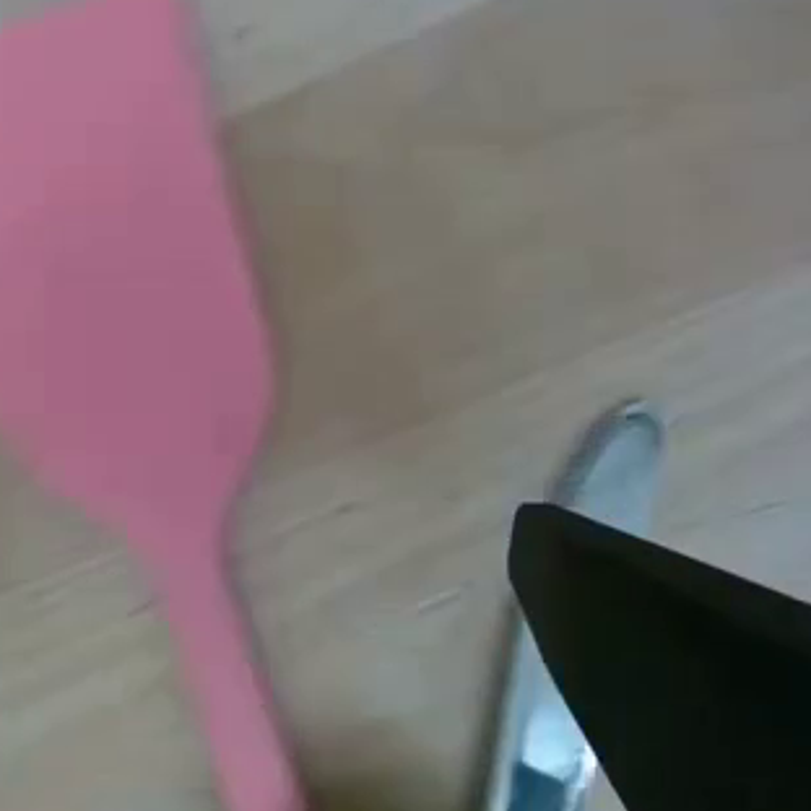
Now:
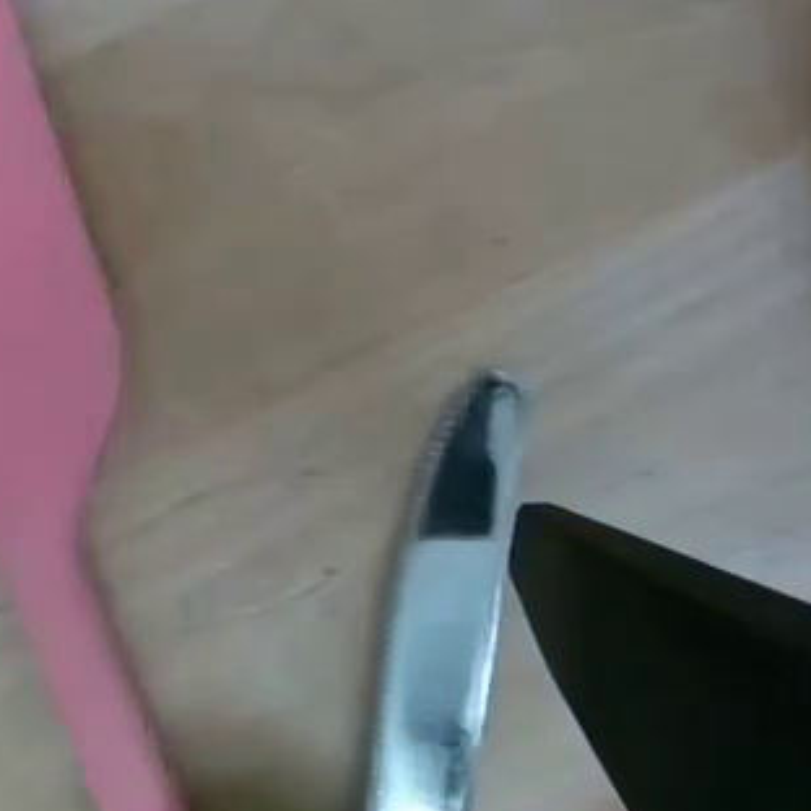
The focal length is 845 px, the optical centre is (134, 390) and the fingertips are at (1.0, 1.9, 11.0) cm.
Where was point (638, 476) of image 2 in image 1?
[769, 508]
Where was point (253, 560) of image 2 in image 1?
[387, 572]
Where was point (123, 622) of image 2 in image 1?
[261, 625]
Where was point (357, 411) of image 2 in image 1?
[498, 437]
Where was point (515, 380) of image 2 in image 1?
[653, 414]
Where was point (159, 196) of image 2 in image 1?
[325, 232]
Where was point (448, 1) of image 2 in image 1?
[611, 59]
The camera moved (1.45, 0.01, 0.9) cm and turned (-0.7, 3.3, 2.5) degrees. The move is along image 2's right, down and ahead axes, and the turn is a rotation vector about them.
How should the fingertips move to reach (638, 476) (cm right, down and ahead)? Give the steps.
Match in image 1: (769, 508)
Lens distortion: small
Corrected for the turn = (769, 508) rotated by (0.7, -3.3, -2.5) degrees = (699, 467)
Disparity in x = 699 - 638 = 61 px
Pixels from centre = 699 - 134 = 565 px
Depth = (focal length × move right - pixels from centre × move ahead) / disparity = (845 × 1.45 - 565 × 0.9) / 61 = (1225.25 - 508.5) / 61 = 716.75 / 61 = 11.8 cm
Right of the camera = (x - centre x) × depth / focal length = (638 - 134) × 11.8 / 845 = 7.0 cm
Down from the camera = (y - centre y) × depth / focal length = (476 - 390) × 11.8 / 845 = 1.2 cm
From the fingertips = (right, down, depth) - fingertips = (7.0, 1.2, 11.8) - (1.0, 1.9, 11.0) = (6.0, -0.7, 0.8) cm
Between the fingers? no
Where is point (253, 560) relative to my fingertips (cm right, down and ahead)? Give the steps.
Match in image 1: (387, 572)
Lens distortion: small
Corrected for the turn = (387, 572) rotated by (0.7, -3.3, -2.5) degrees = (342, 549)
Disparity in x = 342 - 253 = 89 px
Pixels from centre = 342 - 134 = 208 px
Depth = (focal length × move right - pixels from centre × move ahead) / disparity = (845 × 1.45 - 208 × 0.9) / 89 = (1225.25 - 187.2) / 89 = 1038.05 / 89 = 11.7 cm
Right of the camera = (x - centre x) × depth / focal length = (253 - 134) × 11.7 / 845 = 1.6 cm
Down from the camera = (y - centre y) × depth / focal length = (560 - 390) × 11.7 / 845 = 2.4 cm
From the fingertips = (right, down, depth) - fingertips = (1.6, 2.4, 11.7) - (1.0, 1.9, 11.0) = (0.6, 0.5, 0.7) cm
Between the fingers? maybe
